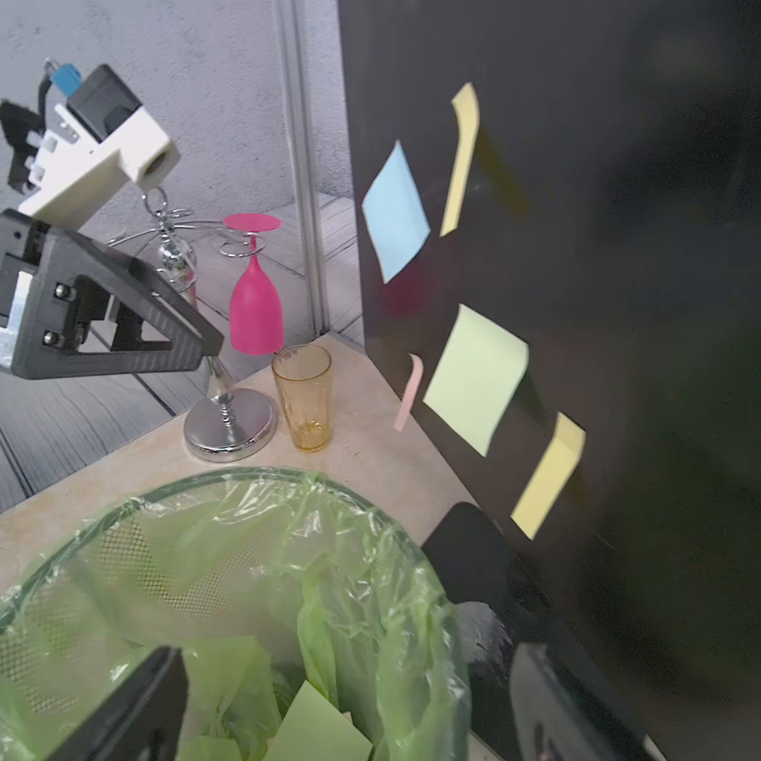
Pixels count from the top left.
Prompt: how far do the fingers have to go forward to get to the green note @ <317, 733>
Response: 13.1 centimeters.

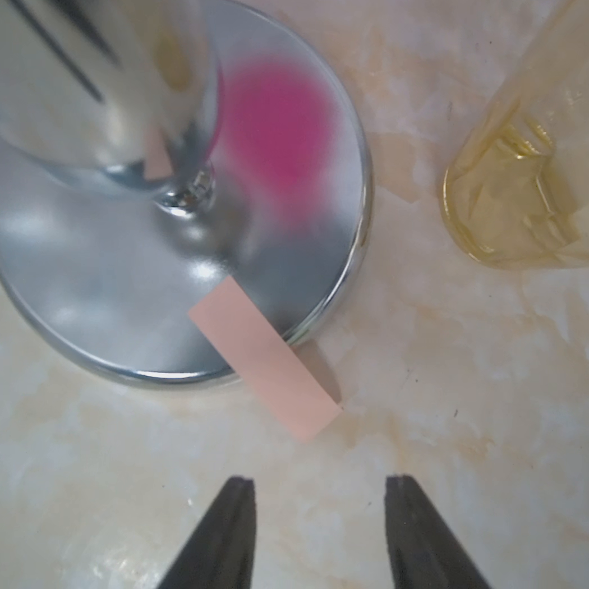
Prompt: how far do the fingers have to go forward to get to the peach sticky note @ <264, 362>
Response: 4.8 centimeters.

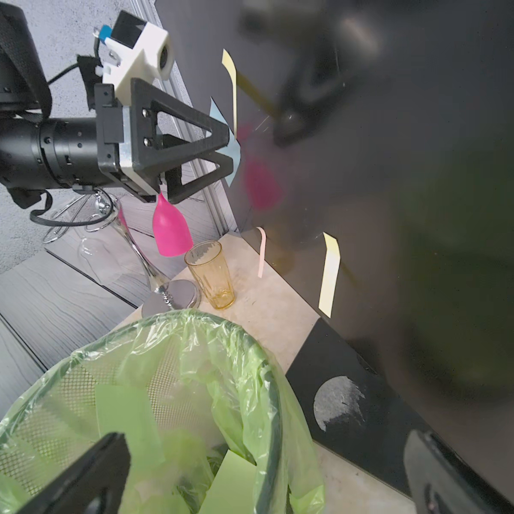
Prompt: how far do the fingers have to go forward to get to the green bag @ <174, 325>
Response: 16.6 centimeters.

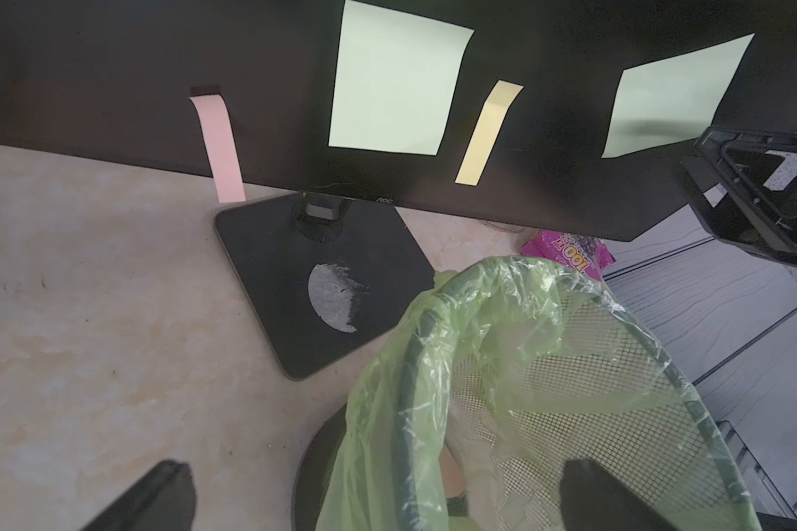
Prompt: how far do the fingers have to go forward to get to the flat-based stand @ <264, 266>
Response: 32.3 centimeters.

